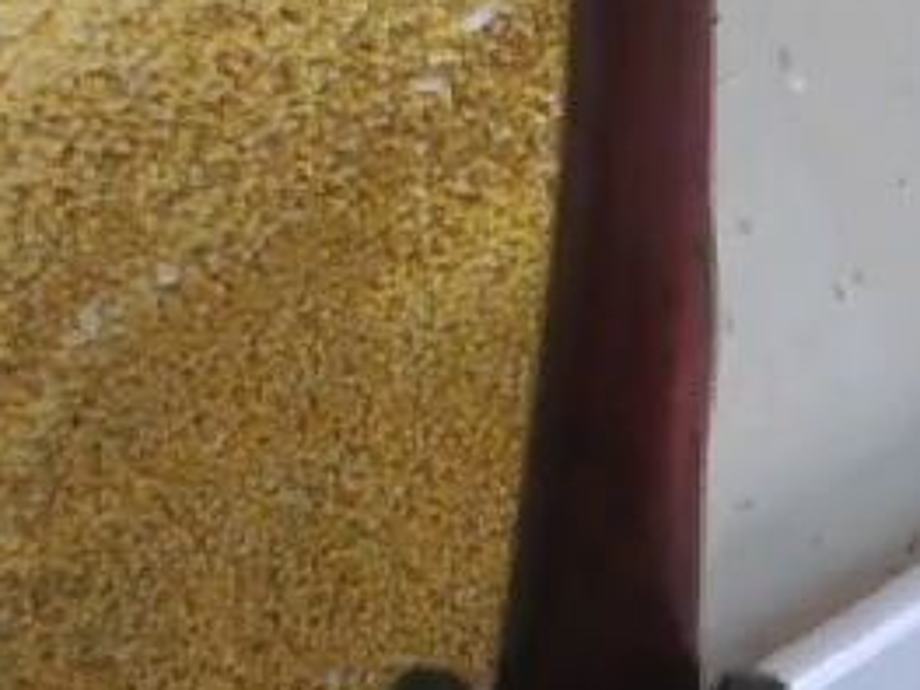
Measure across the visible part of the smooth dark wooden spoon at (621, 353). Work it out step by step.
Actual size: about 1.1 cm
Edges: (543, 349), (711, 359)
Size in pixels = sqrt((711 - 543)^2 + (359 - 349)^2) = 168 px
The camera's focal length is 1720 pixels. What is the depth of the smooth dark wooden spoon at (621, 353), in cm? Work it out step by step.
Distance = focal length * actual size / size in pixels = 1720 * 1.1 / 168 = 11.3 cm
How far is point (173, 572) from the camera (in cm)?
21.5
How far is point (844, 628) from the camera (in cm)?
33.0
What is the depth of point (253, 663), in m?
0.219
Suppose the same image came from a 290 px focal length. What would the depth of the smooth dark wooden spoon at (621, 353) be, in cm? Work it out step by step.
Distance = focal length * actual size / size in pixels = 290 * 1.1 / 168 = 1.9 cm
